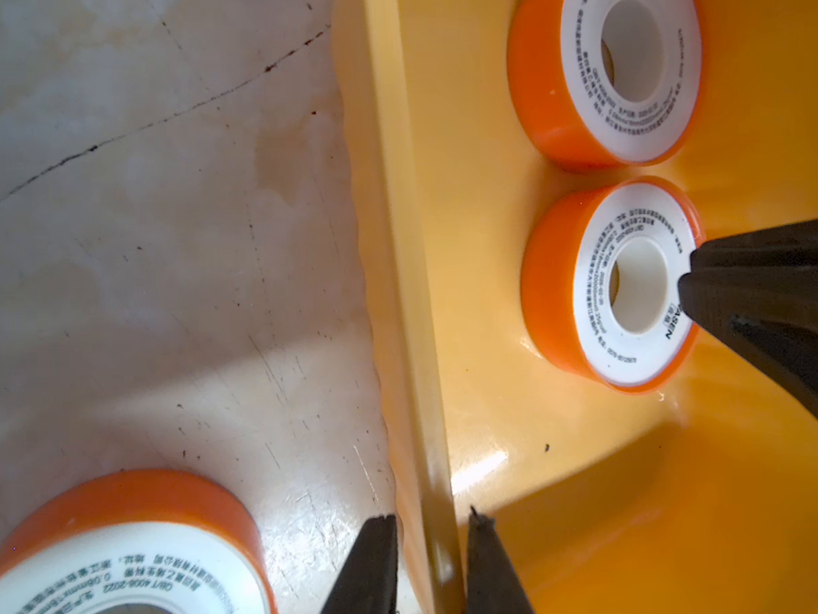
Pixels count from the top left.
**Question:** Gripper pointing at the orange sealing tape roll at (611,244) with under 1.1 in of offset from its axis? True or false?
**Answer:** false

**Question:** Along the gripper's pointing direction, would the orange sealing tape roll at (611,244) lie beyond a 2 in advance? True or false?
**Answer:** true

